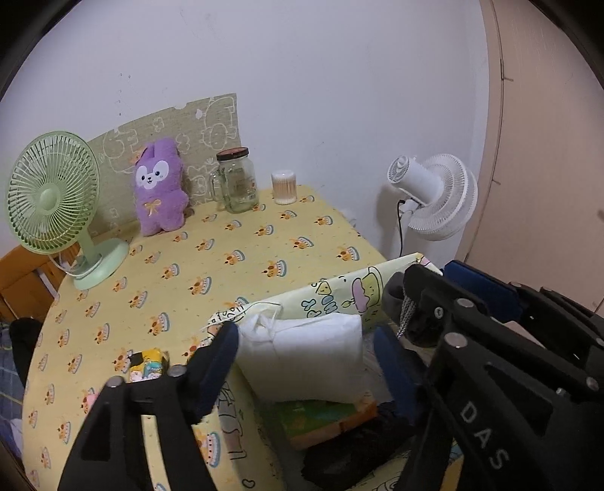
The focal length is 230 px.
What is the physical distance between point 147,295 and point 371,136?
715mm

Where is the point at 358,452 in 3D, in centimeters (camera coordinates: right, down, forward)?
(3.7, 13.1, 12.0)

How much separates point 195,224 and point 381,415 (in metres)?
0.500

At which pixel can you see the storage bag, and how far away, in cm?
(339,298), 18.6 cm

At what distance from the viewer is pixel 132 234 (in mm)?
476

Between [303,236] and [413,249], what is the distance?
0.815 m

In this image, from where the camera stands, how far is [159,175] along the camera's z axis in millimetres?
415

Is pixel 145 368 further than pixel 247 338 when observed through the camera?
Yes

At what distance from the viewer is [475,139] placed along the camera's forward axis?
0.736 metres

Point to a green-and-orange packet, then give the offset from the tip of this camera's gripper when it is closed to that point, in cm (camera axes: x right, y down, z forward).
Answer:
(321, 419), offset (1.2, 7.8, 1.1)

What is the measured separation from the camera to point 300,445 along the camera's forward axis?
0.132m

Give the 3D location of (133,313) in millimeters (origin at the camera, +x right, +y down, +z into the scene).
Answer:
(-264, 76, 281)

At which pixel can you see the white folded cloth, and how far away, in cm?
(302,355), 13.9 cm

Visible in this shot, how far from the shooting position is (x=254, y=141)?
0.532 m

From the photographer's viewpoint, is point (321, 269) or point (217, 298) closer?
point (217, 298)

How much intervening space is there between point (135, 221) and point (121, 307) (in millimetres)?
339

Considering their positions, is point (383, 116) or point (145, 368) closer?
point (145, 368)

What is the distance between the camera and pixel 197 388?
6.6 cm

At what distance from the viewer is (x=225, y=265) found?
362 millimetres

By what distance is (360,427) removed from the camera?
5.56 inches
